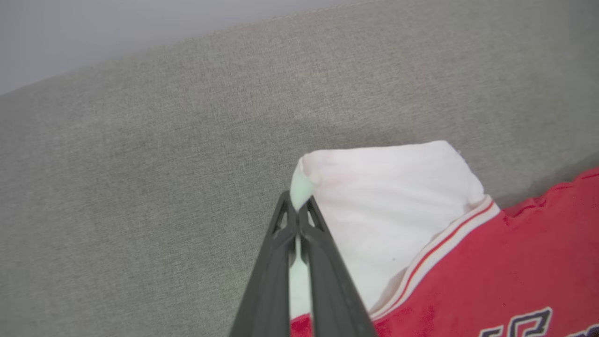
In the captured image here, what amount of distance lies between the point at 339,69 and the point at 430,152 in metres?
0.091

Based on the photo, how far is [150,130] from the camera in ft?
0.575

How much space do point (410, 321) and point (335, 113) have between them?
151 mm

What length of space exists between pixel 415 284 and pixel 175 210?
17.5cm

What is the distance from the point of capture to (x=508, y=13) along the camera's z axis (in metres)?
0.189

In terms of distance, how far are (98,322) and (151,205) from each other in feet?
0.320

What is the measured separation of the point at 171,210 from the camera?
0.545 feet

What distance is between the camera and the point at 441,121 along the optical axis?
6.65 inches

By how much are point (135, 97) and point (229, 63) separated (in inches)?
3.17

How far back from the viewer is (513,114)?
0.170 metres

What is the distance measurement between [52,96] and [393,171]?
28.5 centimetres

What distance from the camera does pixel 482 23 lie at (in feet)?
0.611

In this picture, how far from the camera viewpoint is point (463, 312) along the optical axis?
0.147m

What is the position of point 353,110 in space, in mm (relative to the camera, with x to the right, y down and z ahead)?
(41, -38, 172)

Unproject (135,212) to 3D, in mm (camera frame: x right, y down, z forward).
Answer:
(-122, 39, 168)

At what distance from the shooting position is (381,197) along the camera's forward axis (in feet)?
0.481

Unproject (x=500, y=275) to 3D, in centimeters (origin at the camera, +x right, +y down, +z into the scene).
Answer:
(14.1, 8.0, 15.1)

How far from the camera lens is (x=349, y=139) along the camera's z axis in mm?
169
